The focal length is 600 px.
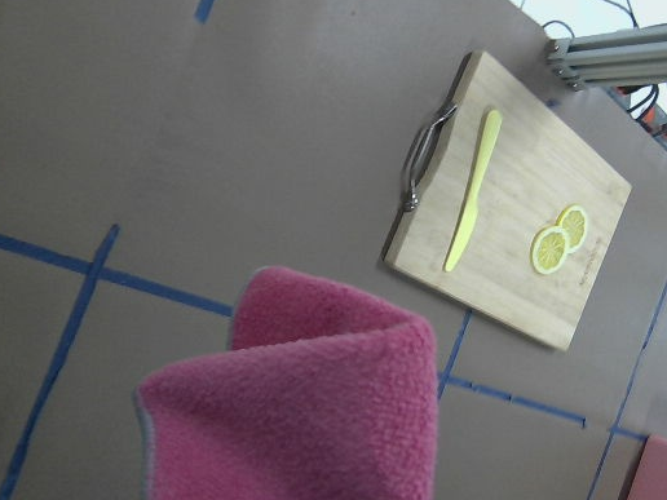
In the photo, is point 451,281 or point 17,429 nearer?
point 17,429

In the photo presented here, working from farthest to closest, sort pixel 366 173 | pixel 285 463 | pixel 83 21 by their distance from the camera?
pixel 366 173 → pixel 83 21 → pixel 285 463

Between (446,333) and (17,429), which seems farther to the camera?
(446,333)

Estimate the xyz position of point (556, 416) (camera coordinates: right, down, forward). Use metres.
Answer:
(0.307, 0.230, 0.810)

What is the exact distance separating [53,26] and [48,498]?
350mm

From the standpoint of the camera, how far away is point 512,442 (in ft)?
2.52

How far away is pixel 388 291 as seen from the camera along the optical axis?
24.29 inches

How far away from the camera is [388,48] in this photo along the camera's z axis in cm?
56.6

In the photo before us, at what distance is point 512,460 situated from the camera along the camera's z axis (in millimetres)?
774

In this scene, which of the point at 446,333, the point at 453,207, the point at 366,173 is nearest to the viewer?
the point at 366,173

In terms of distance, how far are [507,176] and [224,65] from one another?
332 millimetres

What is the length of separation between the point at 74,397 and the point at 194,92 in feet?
0.83

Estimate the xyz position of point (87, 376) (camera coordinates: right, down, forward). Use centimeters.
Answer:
(-19.0, 9.8, 47.1)

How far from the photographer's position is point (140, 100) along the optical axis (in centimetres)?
45.9

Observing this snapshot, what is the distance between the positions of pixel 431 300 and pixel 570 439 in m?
0.37

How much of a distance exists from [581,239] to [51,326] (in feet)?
1.97

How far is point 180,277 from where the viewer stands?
0.50m

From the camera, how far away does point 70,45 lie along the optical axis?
16.88 inches

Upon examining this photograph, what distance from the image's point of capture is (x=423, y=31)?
584mm

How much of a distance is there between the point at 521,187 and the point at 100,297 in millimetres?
454

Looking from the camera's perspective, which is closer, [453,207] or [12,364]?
[12,364]

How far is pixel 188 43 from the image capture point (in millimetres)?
470

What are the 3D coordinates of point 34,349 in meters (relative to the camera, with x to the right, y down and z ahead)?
(-0.219, 0.073, 0.448)
